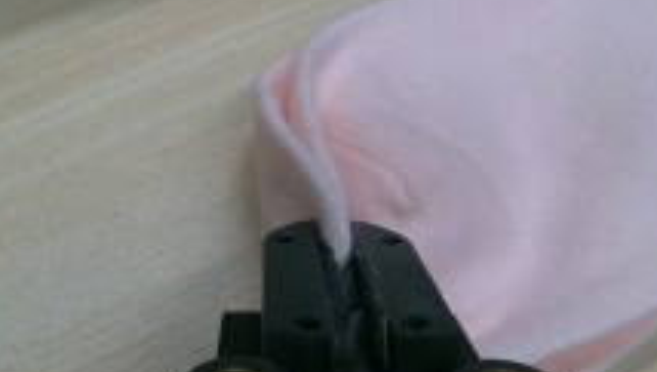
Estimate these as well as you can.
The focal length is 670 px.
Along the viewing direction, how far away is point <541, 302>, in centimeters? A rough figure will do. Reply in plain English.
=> The z-distance from the camera to point <541, 302> is 11 centimeters.
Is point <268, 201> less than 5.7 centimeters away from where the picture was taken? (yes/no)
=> no
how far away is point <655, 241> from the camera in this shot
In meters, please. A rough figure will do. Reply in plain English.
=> Point <655, 241> is at a depth of 0.12 meters.
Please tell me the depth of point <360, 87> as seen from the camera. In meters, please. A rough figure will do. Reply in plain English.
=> Point <360, 87> is at a depth of 0.13 meters.
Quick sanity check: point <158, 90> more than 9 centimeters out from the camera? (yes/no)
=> yes
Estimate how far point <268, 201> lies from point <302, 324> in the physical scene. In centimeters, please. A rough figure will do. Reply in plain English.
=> The actual distance between point <302, 324> and point <268, 201> is close to 5 centimeters.
